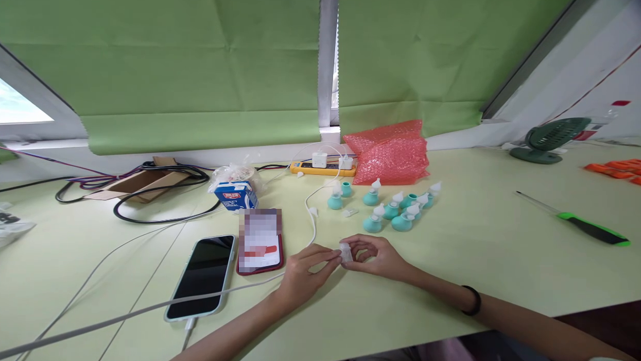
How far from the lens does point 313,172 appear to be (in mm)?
530

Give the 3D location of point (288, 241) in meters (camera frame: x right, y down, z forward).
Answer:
(-0.066, 0.168, 0.337)

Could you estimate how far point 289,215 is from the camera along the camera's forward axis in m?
0.396

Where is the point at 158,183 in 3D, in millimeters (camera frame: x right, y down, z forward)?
(-443, 12, 429)

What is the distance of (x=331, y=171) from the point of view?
0.508 m

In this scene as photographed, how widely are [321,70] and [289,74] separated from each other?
0.096 m

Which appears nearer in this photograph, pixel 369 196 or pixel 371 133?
pixel 369 196

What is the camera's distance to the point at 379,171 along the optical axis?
484 mm

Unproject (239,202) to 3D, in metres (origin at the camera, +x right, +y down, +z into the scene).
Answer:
(-0.182, 0.065, 0.362)

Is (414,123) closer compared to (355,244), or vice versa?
(355,244)

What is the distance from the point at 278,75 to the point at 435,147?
66.9cm

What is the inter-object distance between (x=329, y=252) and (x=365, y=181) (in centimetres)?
30.4

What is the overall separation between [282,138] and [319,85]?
239mm

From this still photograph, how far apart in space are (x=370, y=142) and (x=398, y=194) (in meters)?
0.264

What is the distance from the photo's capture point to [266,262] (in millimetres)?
288

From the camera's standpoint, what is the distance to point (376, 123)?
55.6 centimetres

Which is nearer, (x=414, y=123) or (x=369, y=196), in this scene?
(x=369, y=196)

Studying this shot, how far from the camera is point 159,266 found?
291mm

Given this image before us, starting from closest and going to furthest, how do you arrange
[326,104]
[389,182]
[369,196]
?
[369,196]
[389,182]
[326,104]

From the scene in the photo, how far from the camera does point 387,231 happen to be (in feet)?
1.194

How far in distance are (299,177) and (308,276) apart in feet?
1.180

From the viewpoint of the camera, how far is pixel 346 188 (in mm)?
436

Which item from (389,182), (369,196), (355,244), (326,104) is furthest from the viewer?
(326,104)
